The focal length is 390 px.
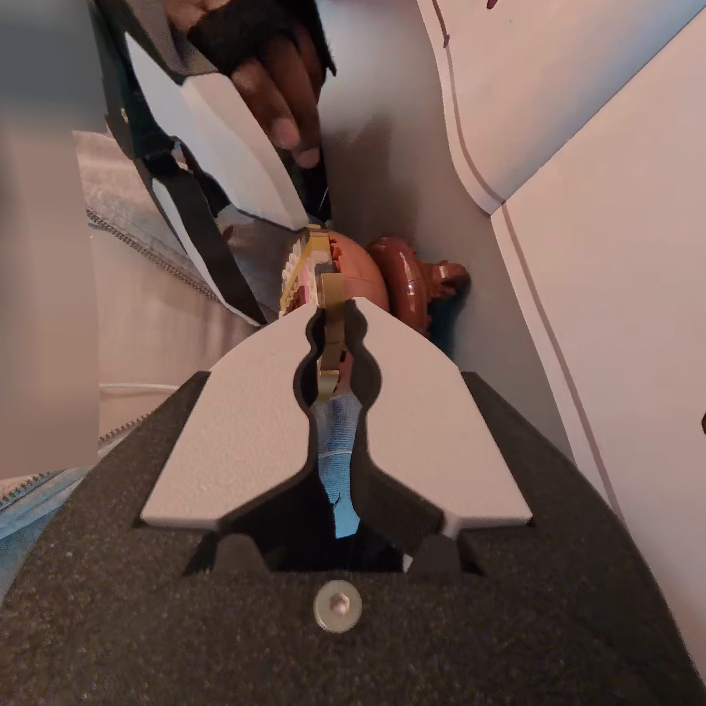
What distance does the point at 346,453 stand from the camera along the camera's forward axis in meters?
0.26

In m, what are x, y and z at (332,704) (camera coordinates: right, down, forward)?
(-0.002, 0.038, 0.043)

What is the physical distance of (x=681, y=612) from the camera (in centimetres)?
9.9

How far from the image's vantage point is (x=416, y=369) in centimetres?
9.6

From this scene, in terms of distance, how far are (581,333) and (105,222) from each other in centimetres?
29.4

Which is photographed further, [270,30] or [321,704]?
[270,30]

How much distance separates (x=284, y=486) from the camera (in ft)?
0.23

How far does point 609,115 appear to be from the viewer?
0.11 metres

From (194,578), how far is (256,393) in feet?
0.13

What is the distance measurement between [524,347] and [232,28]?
0.16 m

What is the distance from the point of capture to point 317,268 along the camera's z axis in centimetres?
15.0

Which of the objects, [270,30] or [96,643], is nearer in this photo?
[96,643]

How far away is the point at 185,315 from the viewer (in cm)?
27.3

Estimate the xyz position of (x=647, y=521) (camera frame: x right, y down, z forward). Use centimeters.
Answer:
(7.6, 4.3, 10.4)

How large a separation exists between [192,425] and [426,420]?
0.05 meters

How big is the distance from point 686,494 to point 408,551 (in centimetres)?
7.2

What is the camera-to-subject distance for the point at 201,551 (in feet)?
0.20

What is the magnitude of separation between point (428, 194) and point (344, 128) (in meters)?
0.14

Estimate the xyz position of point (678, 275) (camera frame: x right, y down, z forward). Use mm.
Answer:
(78, -19, 95)

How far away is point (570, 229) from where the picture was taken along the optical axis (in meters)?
0.12
